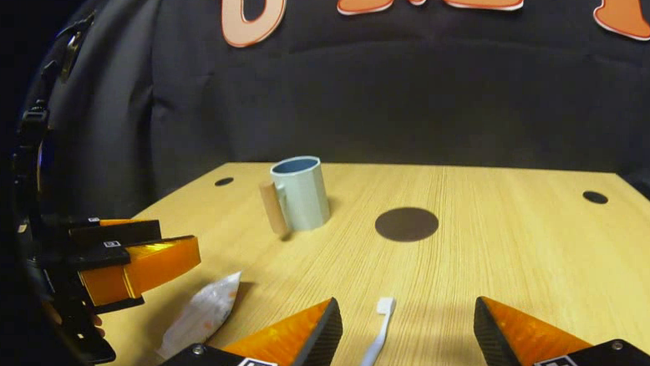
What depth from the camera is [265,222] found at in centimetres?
46.4

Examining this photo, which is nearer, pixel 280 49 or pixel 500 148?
pixel 500 148

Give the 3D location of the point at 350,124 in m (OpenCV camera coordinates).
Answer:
(0.055, -0.152, 0.605)

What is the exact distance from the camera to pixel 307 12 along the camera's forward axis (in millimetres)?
496

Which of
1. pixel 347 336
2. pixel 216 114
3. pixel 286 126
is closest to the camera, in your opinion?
pixel 347 336

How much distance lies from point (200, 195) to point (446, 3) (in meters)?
0.735

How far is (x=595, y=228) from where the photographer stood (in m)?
0.236

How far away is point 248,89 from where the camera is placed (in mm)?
683

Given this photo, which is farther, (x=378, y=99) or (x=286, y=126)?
(x=286, y=126)

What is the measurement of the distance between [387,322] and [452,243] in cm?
15.8

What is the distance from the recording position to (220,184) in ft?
2.256

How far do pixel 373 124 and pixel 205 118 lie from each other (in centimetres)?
55.7

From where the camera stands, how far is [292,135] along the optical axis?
697 mm

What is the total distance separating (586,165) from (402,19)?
0.542 metres

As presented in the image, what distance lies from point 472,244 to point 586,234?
0.187 metres

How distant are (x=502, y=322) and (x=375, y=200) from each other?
0.381 metres

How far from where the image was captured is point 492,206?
1.210ft

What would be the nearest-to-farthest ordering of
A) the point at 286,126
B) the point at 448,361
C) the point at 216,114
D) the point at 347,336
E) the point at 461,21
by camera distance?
the point at 448,361 → the point at 347,336 → the point at 461,21 → the point at 286,126 → the point at 216,114

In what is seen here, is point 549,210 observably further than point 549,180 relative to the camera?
No

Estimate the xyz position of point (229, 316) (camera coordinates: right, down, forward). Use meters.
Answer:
(-0.127, 0.172, 0.268)

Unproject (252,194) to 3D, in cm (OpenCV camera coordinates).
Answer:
(-16.6, 2.7, 59.2)

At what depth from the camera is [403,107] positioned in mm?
524

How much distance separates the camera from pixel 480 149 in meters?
0.491
